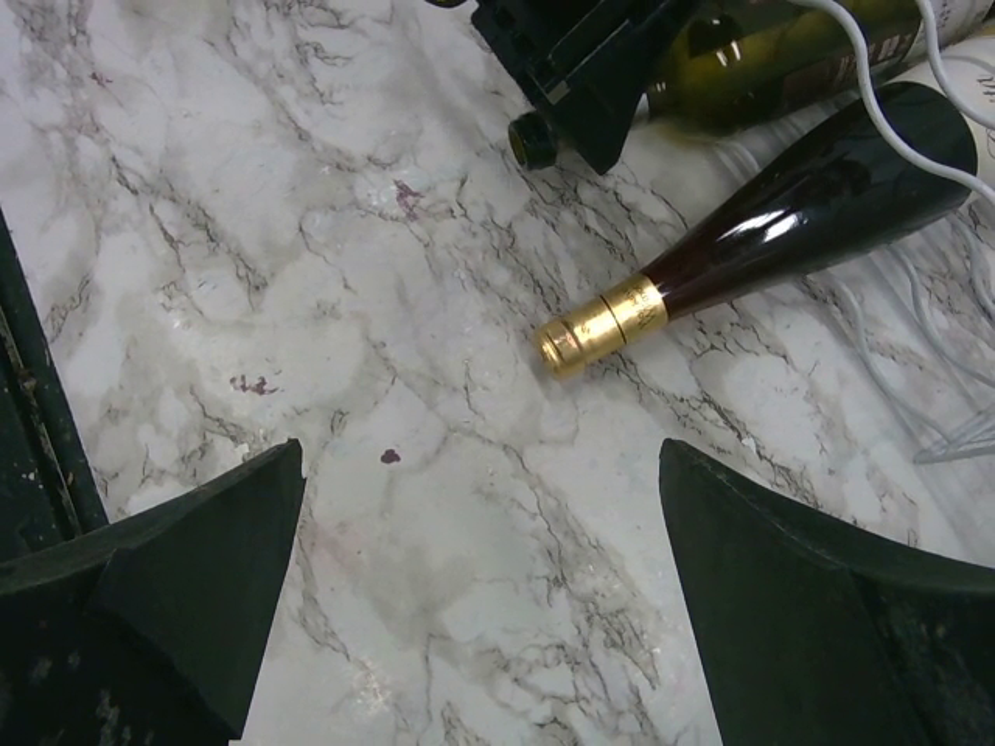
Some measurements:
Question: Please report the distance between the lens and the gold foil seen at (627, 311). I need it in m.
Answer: Roughly 0.293 m

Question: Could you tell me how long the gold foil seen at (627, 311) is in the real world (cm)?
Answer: Roughly 6.3 cm

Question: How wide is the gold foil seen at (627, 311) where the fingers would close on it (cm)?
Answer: Roughly 2.6 cm

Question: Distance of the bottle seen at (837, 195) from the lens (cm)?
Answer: Roughly 28.7 cm

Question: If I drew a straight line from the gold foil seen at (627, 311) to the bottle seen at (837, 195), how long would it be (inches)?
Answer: Roughly 4.5 in

